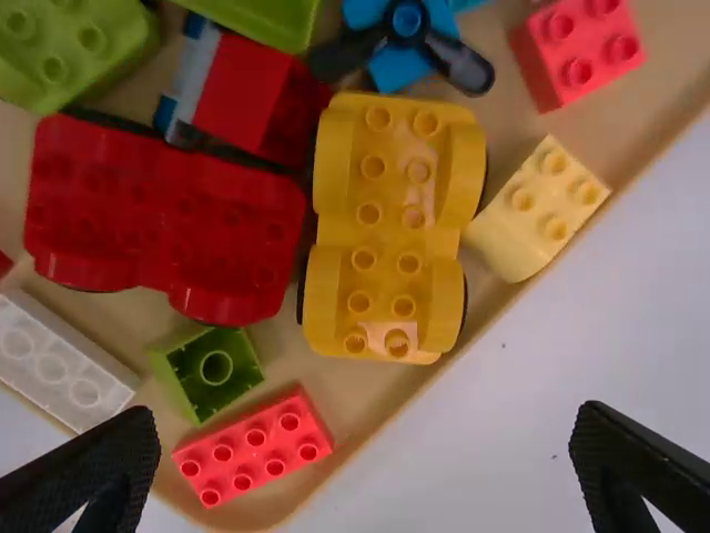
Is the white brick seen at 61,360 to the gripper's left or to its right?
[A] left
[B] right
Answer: A
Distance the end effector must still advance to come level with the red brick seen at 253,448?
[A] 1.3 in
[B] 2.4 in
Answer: B
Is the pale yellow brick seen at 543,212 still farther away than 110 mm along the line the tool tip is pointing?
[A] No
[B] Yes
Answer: A
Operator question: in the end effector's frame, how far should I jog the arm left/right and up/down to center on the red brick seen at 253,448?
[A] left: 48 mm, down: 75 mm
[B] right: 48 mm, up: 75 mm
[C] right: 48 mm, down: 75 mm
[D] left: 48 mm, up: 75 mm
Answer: A
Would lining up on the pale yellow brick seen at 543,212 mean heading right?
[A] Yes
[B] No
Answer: A
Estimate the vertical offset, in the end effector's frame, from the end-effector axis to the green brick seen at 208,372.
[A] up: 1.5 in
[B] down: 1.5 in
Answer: B
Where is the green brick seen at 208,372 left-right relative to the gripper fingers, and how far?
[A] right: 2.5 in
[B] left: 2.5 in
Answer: B
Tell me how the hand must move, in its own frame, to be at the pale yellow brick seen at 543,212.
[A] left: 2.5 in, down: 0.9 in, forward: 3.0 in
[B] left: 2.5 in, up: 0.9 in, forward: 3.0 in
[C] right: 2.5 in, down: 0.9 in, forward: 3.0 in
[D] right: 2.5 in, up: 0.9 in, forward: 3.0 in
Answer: D
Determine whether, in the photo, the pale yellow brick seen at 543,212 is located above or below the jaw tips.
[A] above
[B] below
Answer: A
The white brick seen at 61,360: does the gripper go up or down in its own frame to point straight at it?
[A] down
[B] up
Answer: A
